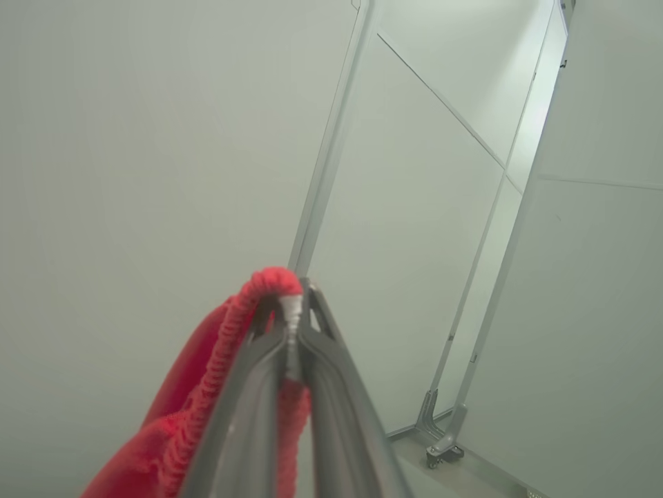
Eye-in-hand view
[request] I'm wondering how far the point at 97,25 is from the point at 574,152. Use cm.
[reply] 138.1 cm
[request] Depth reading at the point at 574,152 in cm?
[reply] Roughly 122.0 cm from the viewpoint.
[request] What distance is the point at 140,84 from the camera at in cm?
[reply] The point at 140,84 sits about 46.0 cm away.
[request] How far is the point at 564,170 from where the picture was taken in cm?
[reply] Somewhere near 122.9 cm.
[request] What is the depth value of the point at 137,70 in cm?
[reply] The depth is 45.3 cm.
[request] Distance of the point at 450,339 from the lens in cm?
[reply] Its depth is about 141.6 cm.
